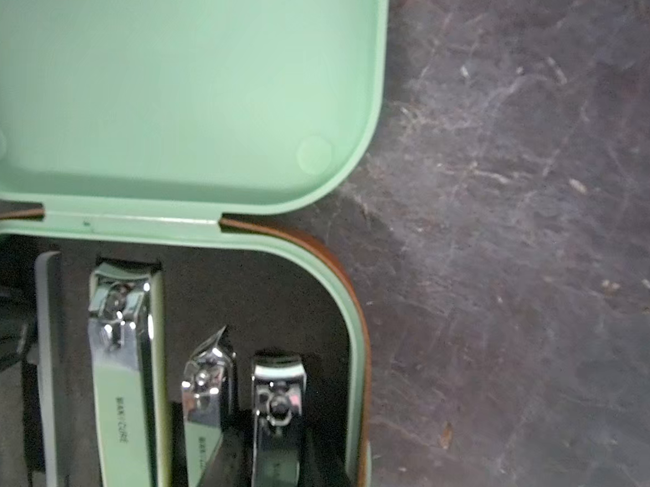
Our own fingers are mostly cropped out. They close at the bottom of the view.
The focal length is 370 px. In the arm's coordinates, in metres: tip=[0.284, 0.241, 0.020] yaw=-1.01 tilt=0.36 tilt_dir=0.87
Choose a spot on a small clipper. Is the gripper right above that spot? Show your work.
Small clipper: at (280, 378)
Spot straight below the gripper: (279, 460)
Error right in the picture ≈ 0.000 m
Error up in the picture ≈ 0.020 m
Picture right, in the arm's axes = (cos(yaw), sin(yaw)) = (cos(-1.01), sin(-1.01)) = (0.532, -0.847)
Picture up, in the arm's axes = (-sin(yaw), cos(yaw)) = (0.847, 0.532)
Move = error right × picture right + error up × picture up = 0.000 × (0.532, -0.847) + 0.020 × (0.847, 0.532) = (0.017, 0.011) m
New position = tip + move = (0.284, 0.241) + (0.017, 0.011) = (0.301, 0.252) m
Distance to move = √(0.017² + 0.011²) = 0.02025 m
Lined up (within 0.02 m)? 0.02025 ≥ 0.02, so no
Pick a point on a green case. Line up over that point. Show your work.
Green case: at (154, 68)
Spot straight below the gripper: (279, 460)
Error right in the picture ≈ -0.033 m
Error up in the picture ≈ 0.092 m
Picture right, in the arm's axes = (cos(yaw), sin(yaw)) = (cos(-1.01), sin(-1.01)) = (0.532, -0.847)
Picture up, in the arm's axes = (-sin(yaw), cos(yaw)) = (0.847, 0.532)
Move = error right × picture right + error up × picture up = -0.033 × (0.532, -0.847) + 0.092 × (0.847, 0.532) = (0.060, 0.077) m
New position = tip + move = (0.284, 0.241) + (0.060, 0.077) = (0.344, 0.318) m
Distance to move = √(0.060² + 0.077²) = 0.098 m
Already lined up (within 0.02 m)? 0.098 ≥ 0.02, so no
